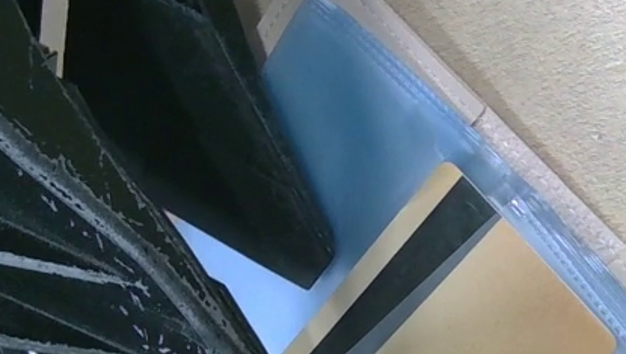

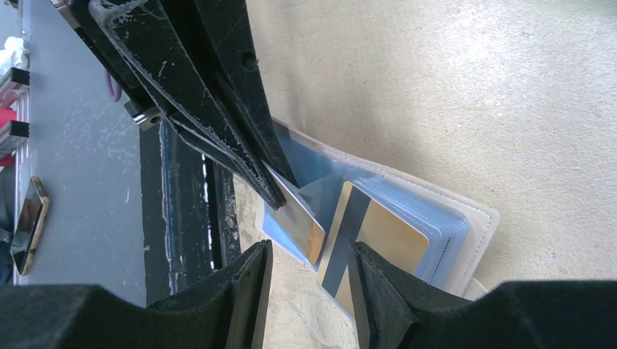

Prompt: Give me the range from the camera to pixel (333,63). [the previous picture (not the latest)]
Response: 0.158 m.

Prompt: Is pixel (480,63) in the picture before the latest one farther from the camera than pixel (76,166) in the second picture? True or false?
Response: False.

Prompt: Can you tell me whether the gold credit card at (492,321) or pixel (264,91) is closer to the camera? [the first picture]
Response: The gold credit card at (492,321).

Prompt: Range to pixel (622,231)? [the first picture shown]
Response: 0.135 m.

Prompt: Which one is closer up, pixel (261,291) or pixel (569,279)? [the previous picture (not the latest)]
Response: Pixel (569,279).

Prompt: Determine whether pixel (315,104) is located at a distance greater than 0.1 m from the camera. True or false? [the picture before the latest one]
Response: True.

